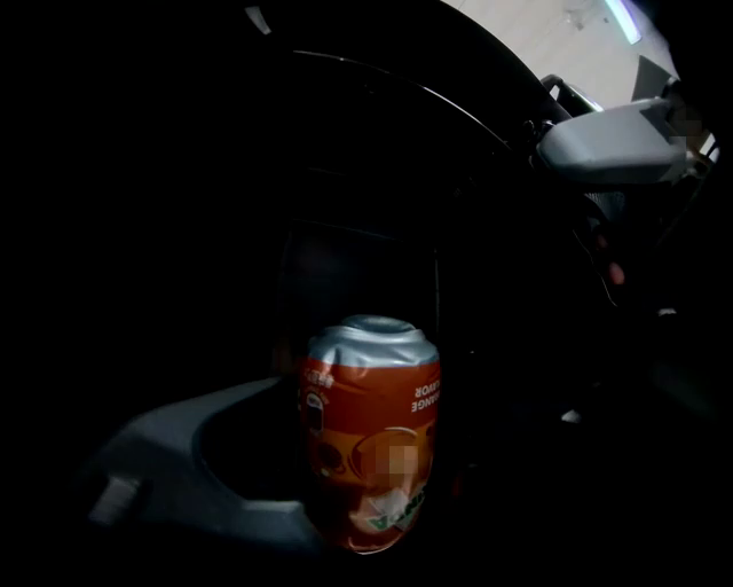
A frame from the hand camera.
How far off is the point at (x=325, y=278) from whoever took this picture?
26.1 cm

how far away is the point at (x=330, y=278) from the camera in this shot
26.3 cm

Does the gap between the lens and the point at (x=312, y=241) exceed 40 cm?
nope

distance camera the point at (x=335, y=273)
26.6 cm

